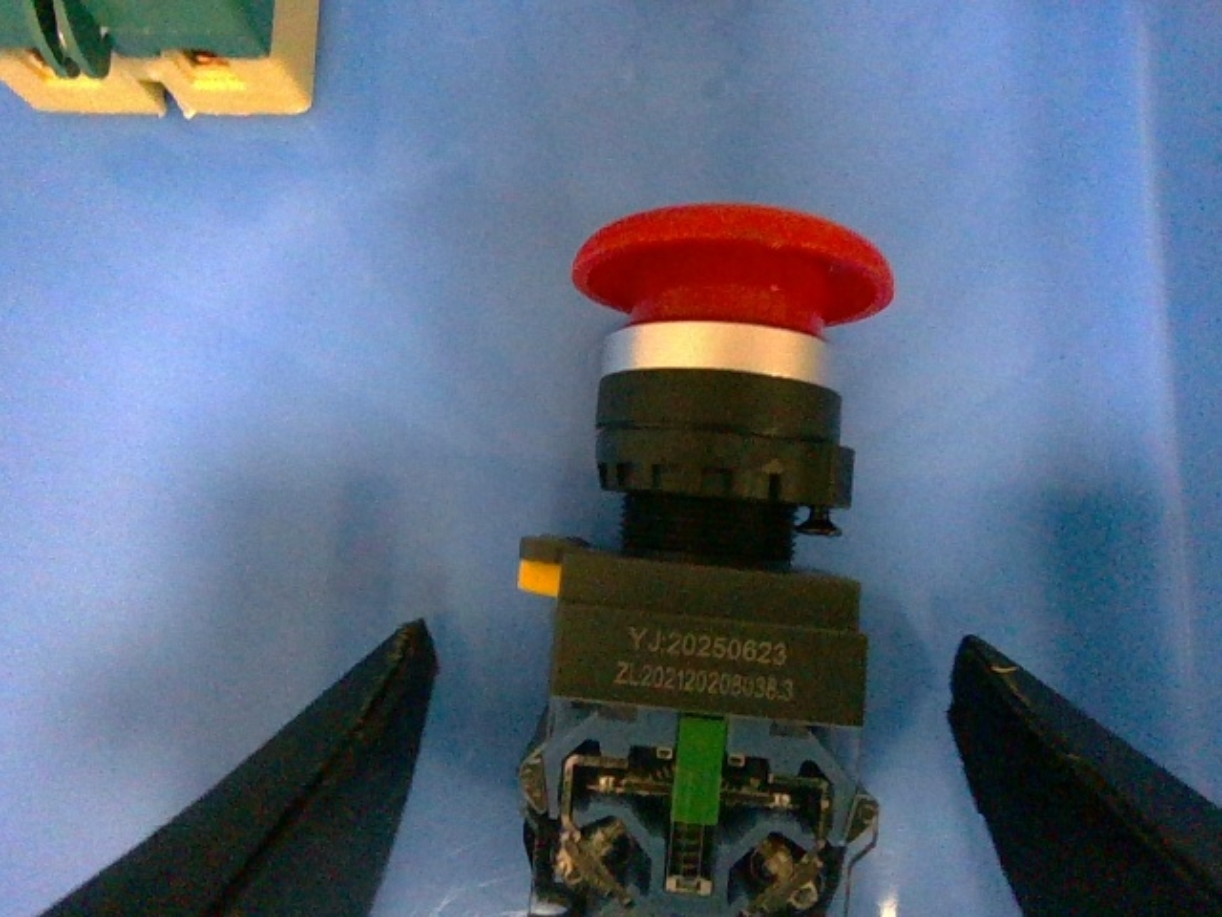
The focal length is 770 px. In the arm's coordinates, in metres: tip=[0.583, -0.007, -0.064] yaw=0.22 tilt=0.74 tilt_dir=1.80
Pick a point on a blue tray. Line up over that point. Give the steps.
Blue tray: pixel (287, 383)
Going straight down, the gripper lands at: (677, 630)
Error right in the picture ≈ -0.058 m
Error up in the picture ≈ 0.034 m
Picture right, in the arm's axes = (cos(yaw), sin(yaw)) = (cos(0.22), sin(0.22)) = (0.976, 0.218)
Picture up, in the arm's axes = (-sin(yaw), cos(yaw)) = (-0.218, 0.976)
Move = error right × picture right + error up × picture up = -0.058 × (0.976, 0.218) + 0.034 × (-0.218, 0.976) = (-0.064, 0.021) m
Goal = tip + move = (0.583, -0.007) + (-0.064, 0.021) = (0.519, 0.014) m
Distance to move = √((-0.064)² + 0.021²) = 0.067 m
Lined up already (within 0.02 m)? 0.067 ≥ 0.02, so no
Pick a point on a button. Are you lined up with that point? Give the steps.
Button: pixel (716, 574)
Going straight down, the gripper lands at: (677, 630)
Error right in the picture ≈ 0.001 m
Error up in the picture ≈ 0.006 m
Picture right, in the arm's axes = (cos(yaw), sin(yaw)) = (cos(0.22), sin(0.22)) = (0.976, 0.218)
Picture up, in the arm's axes = (-sin(yaw), cos(yaw)) = (-0.218, 0.976)
Move = error right × picture right + error up × picture up = 0.001 × (0.976, 0.218) + 0.006 × (-0.218, 0.976) = (0.000, 0.006) m
Goal = tip + move = (0.583, -0.007) + (0.000, 0.006) = (0.583, -0.001) m
Distance to move = √(0.000² + 0.006²) = 0.006 m
Lined up (within 0.02 m)? 0.006 < 0.02, so yes
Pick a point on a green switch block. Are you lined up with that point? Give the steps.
Green switch block: pixel (163, 41)
Going straight down, the gripper lands at: (677, 630)
Error right in the picture ≈ -0.070 m
Error up in the picture ≈ 0.074 m
Picture right, in the arm's axes = (cos(yaw), sin(yaw)) = (cos(0.22), sin(0.22)) = (0.976, 0.218)
Picture up, in the arm's axes = (-sin(yaw), cos(yaw)) = (-0.218, 0.976)
Move = error right × picture right + error up × picture up = -0.070 × (0.976, 0.218) + 0.074 × (-0.218, 0.976) = (-0.084, 0.057) m
Goal = tip + move = (0.583, -0.007) + (-0.084, 0.057) = (0.499, 0.050) m
Distance to move = √((-0.084)² + 0.057²) = 0.102 m
Lined up (within 0.02 m)? 0.102 ≥ 0.02, so no
